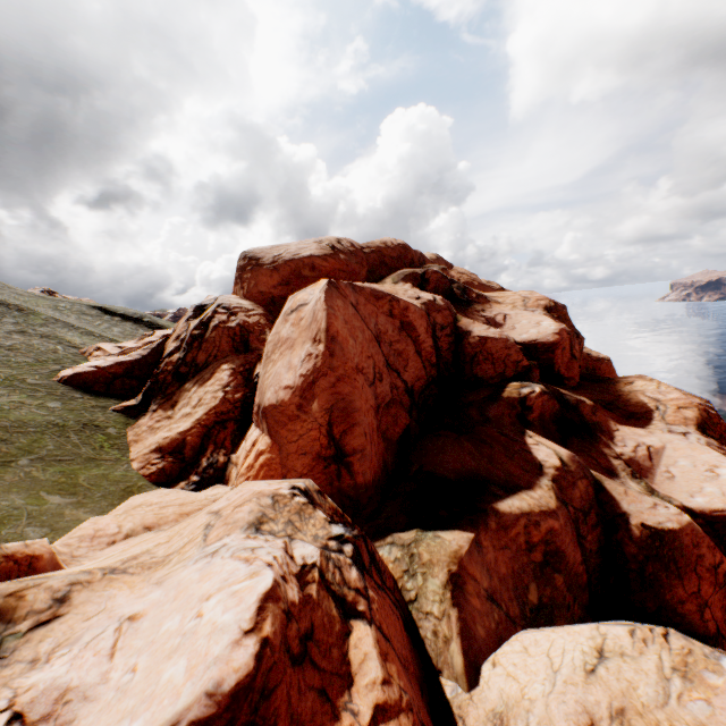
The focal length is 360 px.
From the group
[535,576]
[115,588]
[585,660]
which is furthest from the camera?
[535,576]

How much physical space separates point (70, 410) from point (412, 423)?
26294mm

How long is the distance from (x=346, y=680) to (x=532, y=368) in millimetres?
27593

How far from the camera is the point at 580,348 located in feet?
121

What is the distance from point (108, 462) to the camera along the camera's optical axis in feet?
78.7

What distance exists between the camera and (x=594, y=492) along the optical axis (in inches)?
806

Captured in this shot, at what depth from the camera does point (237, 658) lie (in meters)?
5.57

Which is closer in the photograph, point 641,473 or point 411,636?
point 411,636

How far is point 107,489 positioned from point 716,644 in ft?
108

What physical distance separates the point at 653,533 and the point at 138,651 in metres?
22.5

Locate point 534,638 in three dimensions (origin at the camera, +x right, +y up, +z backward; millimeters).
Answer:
(4705, -7531, -9938)

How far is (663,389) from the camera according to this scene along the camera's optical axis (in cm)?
2947

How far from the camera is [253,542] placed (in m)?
9.05

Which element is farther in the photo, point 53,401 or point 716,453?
point 53,401

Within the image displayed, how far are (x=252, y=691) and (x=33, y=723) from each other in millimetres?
3855

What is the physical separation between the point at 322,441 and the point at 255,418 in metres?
6.83

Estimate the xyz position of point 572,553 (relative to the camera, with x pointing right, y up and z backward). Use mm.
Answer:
(9811, -8907, -17016)

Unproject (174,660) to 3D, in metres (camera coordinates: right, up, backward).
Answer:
(-3.16, -4.98, -6.07)

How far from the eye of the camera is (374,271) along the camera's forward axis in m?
38.0

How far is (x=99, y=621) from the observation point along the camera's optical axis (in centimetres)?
792

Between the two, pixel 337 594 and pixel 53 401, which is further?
pixel 53 401

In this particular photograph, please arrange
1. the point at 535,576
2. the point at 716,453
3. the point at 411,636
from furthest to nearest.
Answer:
1. the point at 716,453
2. the point at 535,576
3. the point at 411,636

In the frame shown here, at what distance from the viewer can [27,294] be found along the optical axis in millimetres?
63312
